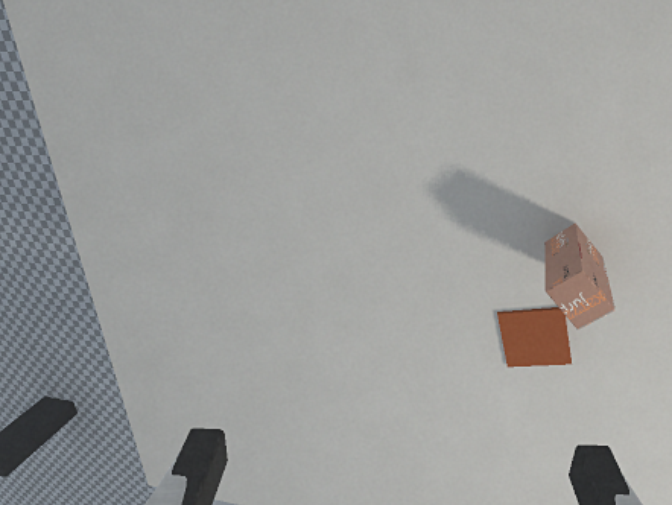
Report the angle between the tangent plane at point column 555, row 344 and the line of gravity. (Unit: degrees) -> About 90 degrees.
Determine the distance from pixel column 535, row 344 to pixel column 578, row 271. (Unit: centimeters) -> About 16 cm.
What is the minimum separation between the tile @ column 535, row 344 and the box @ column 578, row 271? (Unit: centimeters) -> About 3 cm.
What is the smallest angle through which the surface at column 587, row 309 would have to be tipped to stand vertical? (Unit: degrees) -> About 90 degrees.
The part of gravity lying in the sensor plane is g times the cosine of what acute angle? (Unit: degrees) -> About 58 degrees.
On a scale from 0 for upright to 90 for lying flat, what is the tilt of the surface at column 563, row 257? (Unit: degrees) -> About 0 degrees.
